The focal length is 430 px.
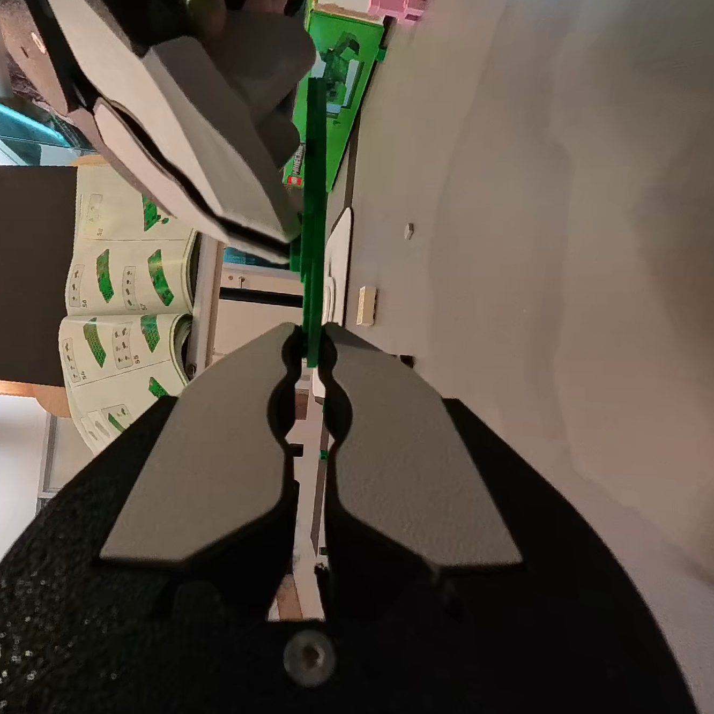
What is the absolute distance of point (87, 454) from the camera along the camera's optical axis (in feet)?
11.446

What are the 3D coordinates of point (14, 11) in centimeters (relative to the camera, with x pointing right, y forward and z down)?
(-10.8, 12.2, -10.8)

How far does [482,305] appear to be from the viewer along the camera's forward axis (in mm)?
206

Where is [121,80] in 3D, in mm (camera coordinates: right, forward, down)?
(-65, 111, -76)

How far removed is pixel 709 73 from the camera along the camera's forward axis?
11.7 centimetres

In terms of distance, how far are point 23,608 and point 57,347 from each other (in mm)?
567

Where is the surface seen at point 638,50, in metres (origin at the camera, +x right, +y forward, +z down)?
(0.080, 0.138, -0.089)

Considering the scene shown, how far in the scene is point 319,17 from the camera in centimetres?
40.8

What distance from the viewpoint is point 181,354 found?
48.8cm

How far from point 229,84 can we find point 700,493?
0.153m

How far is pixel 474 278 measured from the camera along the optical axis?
0.217m

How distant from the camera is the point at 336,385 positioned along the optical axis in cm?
10.0

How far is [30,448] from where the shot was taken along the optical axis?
10.960 ft

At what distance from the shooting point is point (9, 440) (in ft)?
10.809
